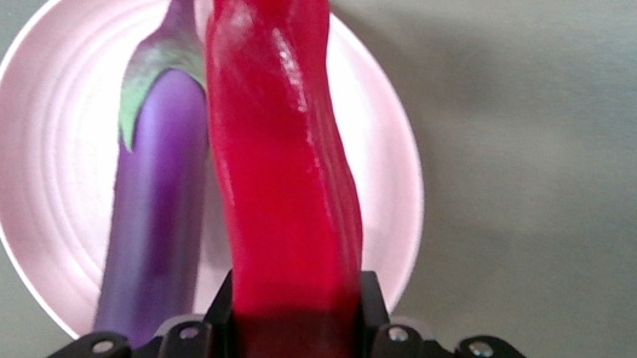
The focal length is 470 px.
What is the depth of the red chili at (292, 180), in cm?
11.1
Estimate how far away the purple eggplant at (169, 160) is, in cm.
17.6
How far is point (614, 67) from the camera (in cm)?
18.9
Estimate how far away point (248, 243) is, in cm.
10.8
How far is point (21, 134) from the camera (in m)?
0.218
